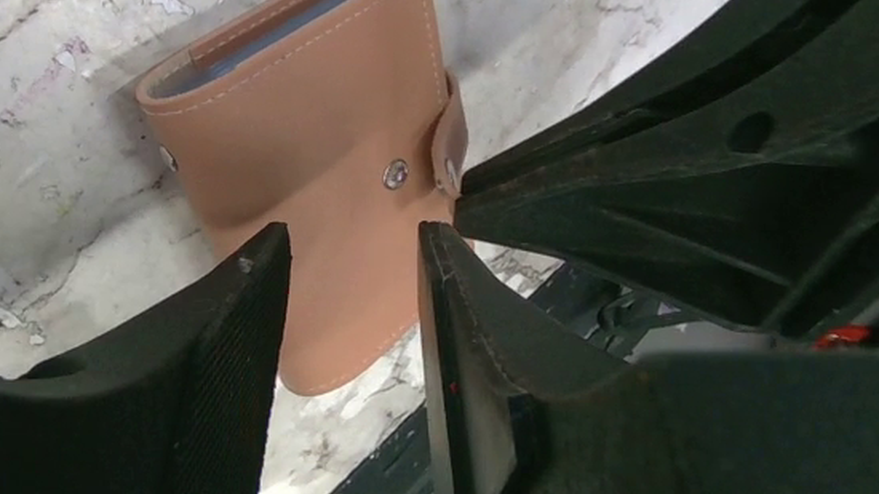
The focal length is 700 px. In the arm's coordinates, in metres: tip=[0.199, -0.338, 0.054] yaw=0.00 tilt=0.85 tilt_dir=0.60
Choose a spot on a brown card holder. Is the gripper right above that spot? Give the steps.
Brown card holder: at (312, 139)
Where the gripper would land: (286, 196)
Error right in the image ≈ 0.008 m
Error up in the image ≈ 0.012 m
Image right, in the arm's axes = (cos(yaw), sin(yaw)) = (cos(0.00), sin(0.00)) = (1.000, 0.000)
Image up, in the arm's axes = (-sin(yaw), cos(yaw)) = (0.000, 1.000)
Move = error right × image right + error up × image up = 0.008 × (1.000, 0.000) + 0.012 × (0.000, 1.000) = (0.008, 0.012) m
Target = tip + move = (0.199, -0.338) + (0.008, 0.012) = (0.207, -0.326) m
Distance to move = √(0.008² + 0.012²) = 0.014 m
Lined up (within 0.02 m)? 0.014 < 0.02, so yes
